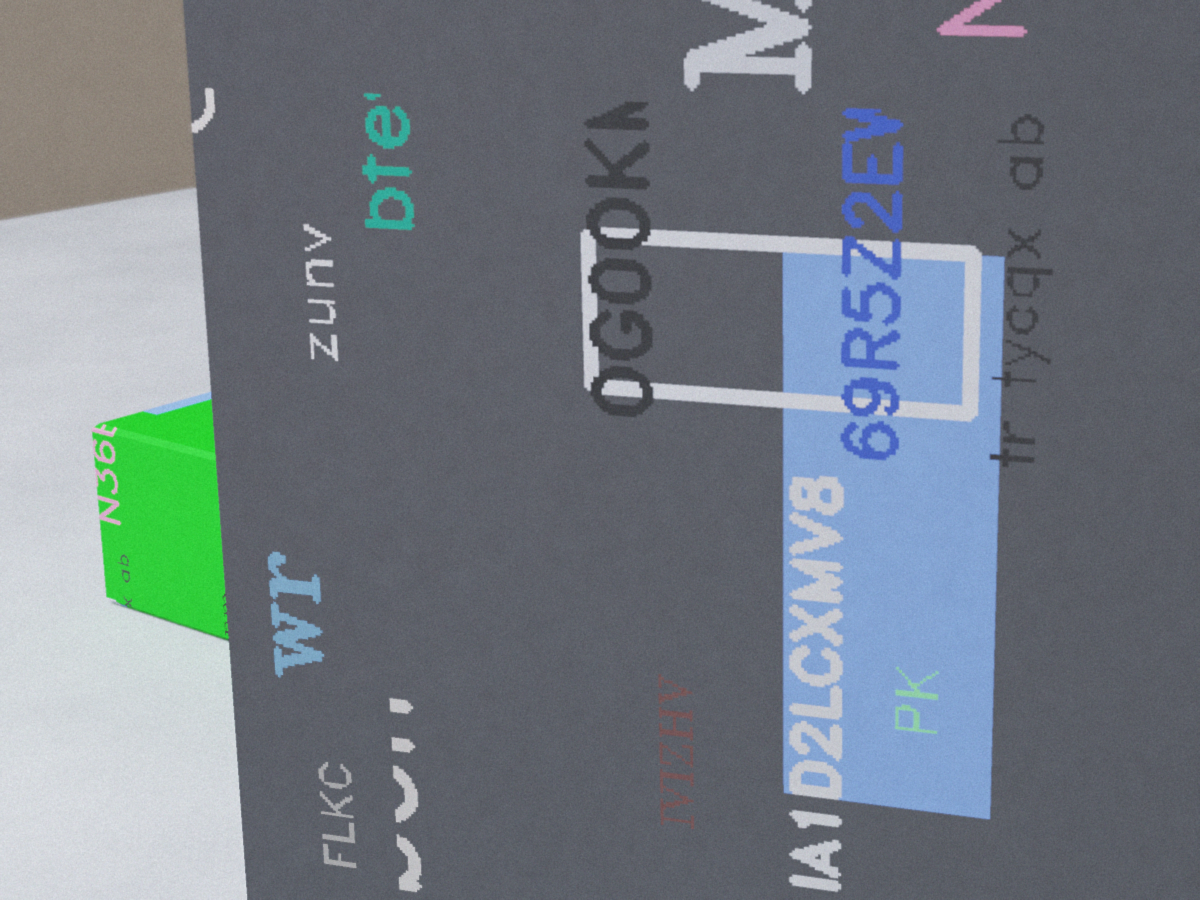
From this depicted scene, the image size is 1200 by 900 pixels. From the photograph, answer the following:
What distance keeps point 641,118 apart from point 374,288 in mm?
25

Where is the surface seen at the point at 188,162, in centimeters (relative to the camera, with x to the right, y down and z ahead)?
(-65.2, -45.5, 383.1)

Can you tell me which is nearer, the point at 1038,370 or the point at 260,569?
the point at 1038,370

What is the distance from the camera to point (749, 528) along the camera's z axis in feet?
0.562

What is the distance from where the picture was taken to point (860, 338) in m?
0.165

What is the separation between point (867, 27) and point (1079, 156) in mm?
16

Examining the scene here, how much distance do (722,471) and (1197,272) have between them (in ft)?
0.118

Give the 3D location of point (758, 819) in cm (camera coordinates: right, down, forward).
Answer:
(1.2, 2.7, 17.8)

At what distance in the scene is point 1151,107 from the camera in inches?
6.05

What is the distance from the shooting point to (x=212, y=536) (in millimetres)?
344

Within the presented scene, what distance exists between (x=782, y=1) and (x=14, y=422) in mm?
329

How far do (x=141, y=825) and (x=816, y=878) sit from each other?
0.441 feet

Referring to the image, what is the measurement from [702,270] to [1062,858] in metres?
0.048

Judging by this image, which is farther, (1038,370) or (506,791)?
(506,791)

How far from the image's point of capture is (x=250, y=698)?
0.190m

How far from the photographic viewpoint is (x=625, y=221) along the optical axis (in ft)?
0.551

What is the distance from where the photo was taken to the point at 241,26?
17.4 cm

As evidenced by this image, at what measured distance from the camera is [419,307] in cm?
17.5

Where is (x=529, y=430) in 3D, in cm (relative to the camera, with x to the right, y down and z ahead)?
(-0.5, -0.1, 17.5)

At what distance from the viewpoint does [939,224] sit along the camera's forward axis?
0.160 meters
